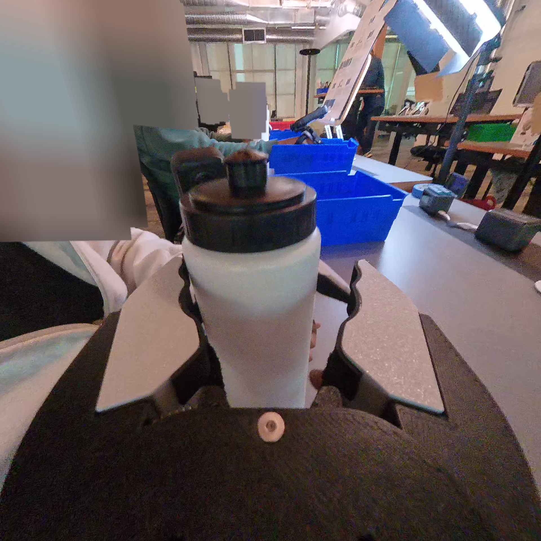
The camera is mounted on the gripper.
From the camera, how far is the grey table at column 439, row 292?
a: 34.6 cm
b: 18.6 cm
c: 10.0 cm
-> a
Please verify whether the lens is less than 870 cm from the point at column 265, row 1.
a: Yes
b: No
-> a
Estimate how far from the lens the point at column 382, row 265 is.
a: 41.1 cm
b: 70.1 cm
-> a
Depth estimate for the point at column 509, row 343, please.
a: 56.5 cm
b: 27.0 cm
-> b
